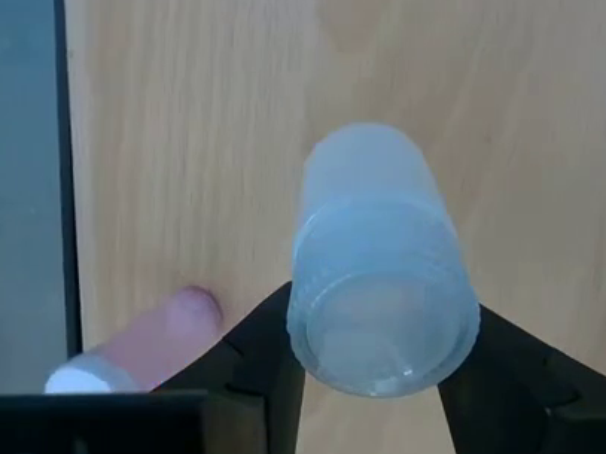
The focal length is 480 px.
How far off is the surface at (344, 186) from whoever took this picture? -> 9.8 centimetres
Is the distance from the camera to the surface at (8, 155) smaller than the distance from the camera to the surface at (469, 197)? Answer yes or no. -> No
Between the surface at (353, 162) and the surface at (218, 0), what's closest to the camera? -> The surface at (353, 162)
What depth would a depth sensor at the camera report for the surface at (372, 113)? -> 15.1 centimetres
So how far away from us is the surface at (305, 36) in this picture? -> 15.1 centimetres
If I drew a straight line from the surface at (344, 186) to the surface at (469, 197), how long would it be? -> 6.8 centimetres
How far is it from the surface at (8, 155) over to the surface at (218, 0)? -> 139.3 centimetres
